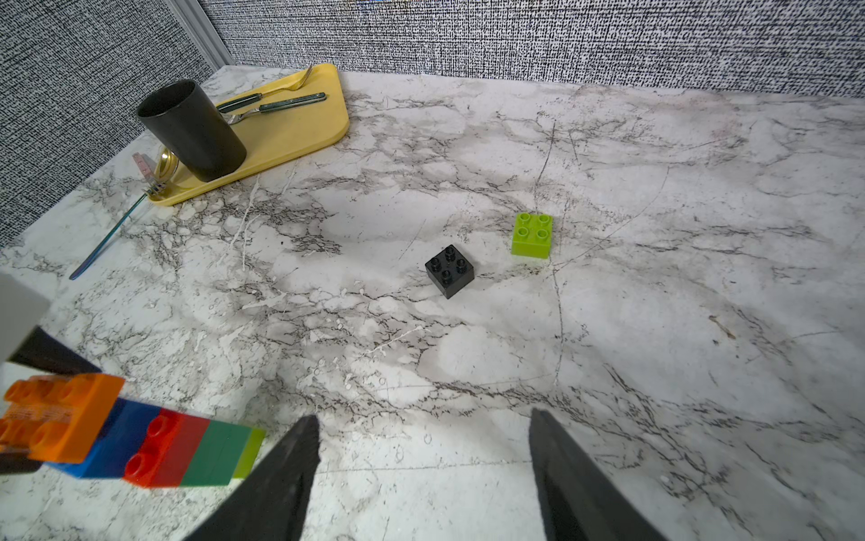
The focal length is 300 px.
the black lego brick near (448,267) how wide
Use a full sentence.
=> In reality, the black lego brick near (448,267) is 35 mm wide.
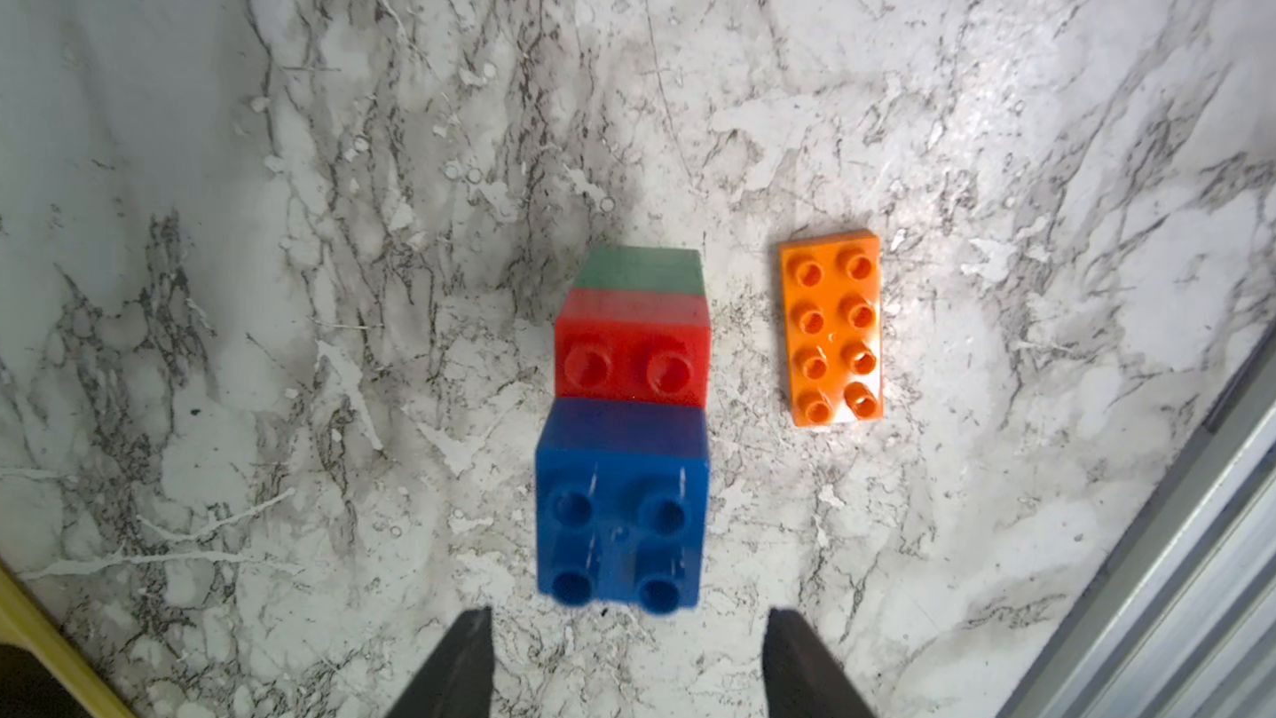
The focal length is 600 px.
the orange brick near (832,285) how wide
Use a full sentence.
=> In reality, the orange brick near (832,285) is 31 mm wide.
